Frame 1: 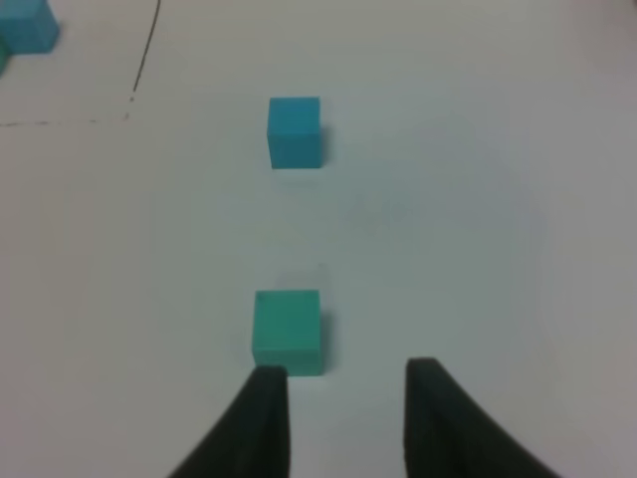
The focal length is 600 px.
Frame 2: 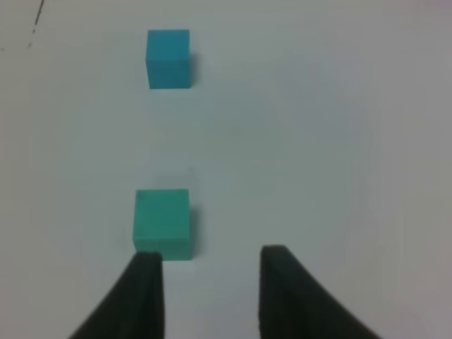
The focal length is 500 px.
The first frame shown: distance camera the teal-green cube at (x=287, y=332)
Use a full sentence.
The teal-green cube at (x=287, y=332) lies at roughly 35.2 cm from the camera.
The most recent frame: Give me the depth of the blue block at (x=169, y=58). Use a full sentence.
The picture puts the blue block at (x=169, y=58) at a depth of 45.2 cm.
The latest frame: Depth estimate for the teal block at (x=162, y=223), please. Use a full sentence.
The scene depth at the teal block at (x=162, y=223) is 35.3 cm.
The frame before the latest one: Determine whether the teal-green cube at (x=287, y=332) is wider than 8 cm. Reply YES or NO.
NO
